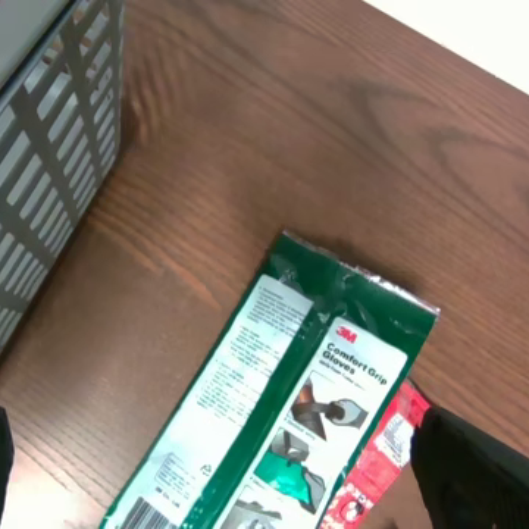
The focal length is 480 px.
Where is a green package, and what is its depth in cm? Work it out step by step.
Pixel: (250, 457)
Edge pixels: (197, 373), (350, 468)
Size in the image = sqrt((350 - 197)^2 + (468 - 373)^2) = 180 px
Real size: about 13.4 cm
Depth = focal length * real size / size in the image = 480 * 13.4 / 180 = 35.7 cm
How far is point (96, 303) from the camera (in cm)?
40.1
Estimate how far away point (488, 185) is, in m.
0.45
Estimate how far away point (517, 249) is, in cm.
44.2
